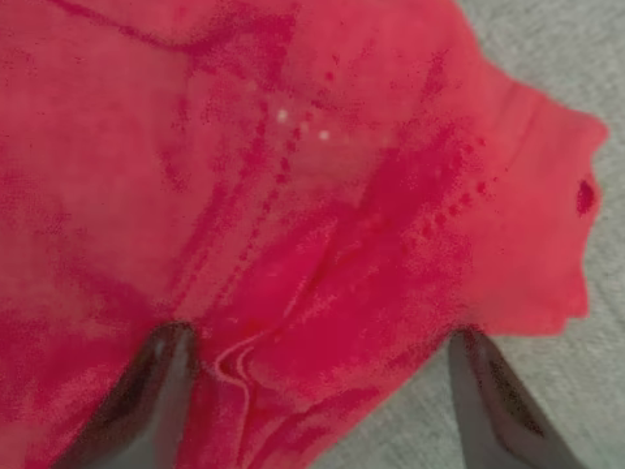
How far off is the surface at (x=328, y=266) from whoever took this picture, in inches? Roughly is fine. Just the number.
4
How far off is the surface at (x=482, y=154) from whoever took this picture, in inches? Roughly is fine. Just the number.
4
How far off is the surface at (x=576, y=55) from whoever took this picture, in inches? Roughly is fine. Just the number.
5
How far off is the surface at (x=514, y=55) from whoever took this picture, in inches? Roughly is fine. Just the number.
4
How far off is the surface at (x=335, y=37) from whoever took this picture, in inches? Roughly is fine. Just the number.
4
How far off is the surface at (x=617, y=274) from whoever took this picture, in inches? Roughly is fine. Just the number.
5
